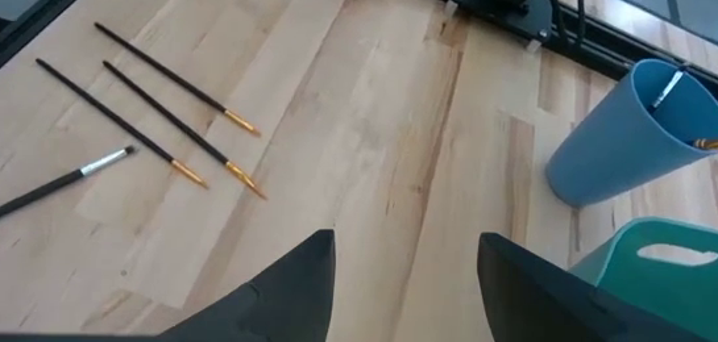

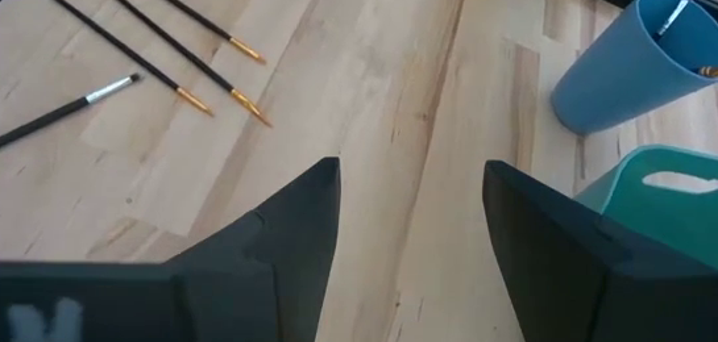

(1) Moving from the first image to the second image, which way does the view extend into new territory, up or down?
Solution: Down
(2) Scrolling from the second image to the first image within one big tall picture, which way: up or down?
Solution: Up
